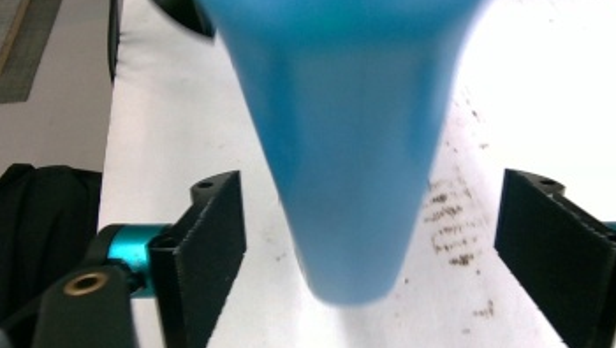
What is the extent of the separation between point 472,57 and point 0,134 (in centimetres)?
140.0

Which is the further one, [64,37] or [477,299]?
[64,37]

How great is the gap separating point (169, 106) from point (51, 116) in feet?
3.741

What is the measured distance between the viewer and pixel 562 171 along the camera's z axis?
10.79 inches

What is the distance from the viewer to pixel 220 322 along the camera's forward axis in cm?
23.4

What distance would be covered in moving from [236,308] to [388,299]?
0.093 meters

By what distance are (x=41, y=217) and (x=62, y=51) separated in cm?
123.7

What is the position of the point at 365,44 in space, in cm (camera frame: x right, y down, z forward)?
(0.8, -1.8, 5.1)

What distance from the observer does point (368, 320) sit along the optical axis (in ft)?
0.750

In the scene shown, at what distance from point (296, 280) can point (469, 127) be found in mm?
181

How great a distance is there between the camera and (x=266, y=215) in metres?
0.270

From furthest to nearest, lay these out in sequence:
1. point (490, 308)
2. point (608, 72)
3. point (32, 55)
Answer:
1. point (32, 55)
2. point (608, 72)
3. point (490, 308)

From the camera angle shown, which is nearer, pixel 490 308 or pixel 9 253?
pixel 490 308

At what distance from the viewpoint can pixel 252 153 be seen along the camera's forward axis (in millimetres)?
298

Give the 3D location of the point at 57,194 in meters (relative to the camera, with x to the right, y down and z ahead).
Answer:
(-0.268, 0.022, 0.424)

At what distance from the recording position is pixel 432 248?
250 mm

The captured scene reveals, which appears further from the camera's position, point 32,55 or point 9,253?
point 32,55

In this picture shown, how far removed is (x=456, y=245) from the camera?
250 millimetres

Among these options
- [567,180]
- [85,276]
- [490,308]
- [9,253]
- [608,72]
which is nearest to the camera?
[85,276]

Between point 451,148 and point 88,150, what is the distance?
114.8 cm

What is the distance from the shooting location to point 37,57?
4.526ft

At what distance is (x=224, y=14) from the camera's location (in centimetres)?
5.6

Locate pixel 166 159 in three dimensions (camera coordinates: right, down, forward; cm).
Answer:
(-10.8, -1.2, 30.0)
